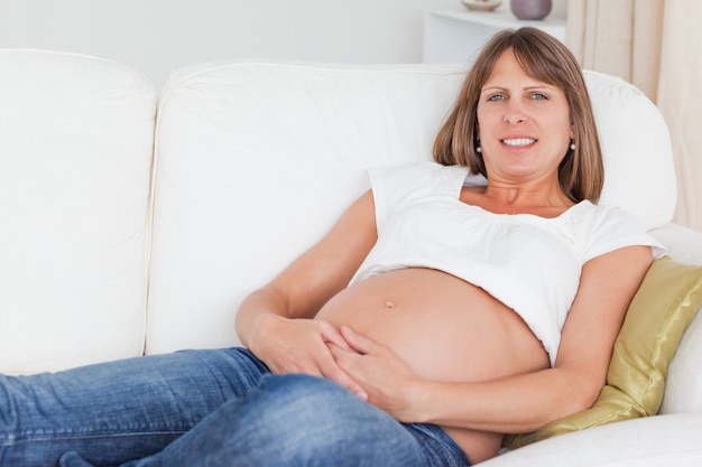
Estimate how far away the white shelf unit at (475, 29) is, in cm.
412.7
